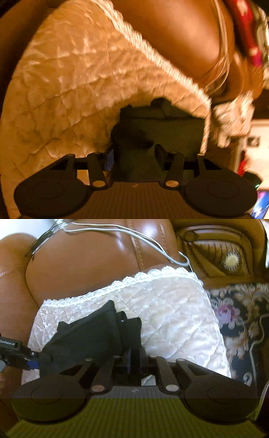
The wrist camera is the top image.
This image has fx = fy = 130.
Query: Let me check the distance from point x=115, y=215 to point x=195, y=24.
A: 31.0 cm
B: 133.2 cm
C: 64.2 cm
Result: A
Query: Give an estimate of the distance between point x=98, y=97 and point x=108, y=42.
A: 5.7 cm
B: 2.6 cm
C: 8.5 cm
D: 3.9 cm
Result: C
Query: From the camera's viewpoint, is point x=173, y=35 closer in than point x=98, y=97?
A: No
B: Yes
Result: A
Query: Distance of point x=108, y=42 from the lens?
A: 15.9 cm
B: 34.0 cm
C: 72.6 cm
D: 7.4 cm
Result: A
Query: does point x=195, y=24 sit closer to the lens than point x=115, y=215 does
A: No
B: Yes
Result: A
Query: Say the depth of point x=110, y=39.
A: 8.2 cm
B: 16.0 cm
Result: B
